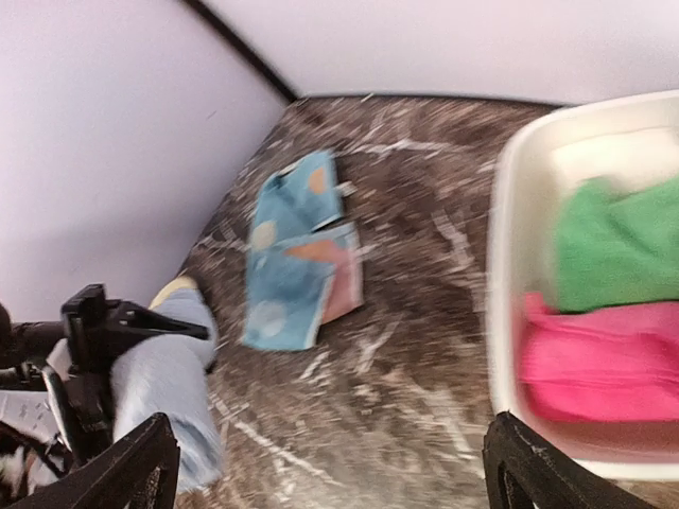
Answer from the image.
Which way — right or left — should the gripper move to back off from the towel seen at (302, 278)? right
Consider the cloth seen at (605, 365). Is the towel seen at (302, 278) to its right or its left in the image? left
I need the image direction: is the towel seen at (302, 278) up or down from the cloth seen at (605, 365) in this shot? up
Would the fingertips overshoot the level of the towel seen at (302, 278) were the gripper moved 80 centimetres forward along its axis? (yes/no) Yes
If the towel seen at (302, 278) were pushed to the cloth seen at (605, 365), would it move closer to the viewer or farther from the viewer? closer
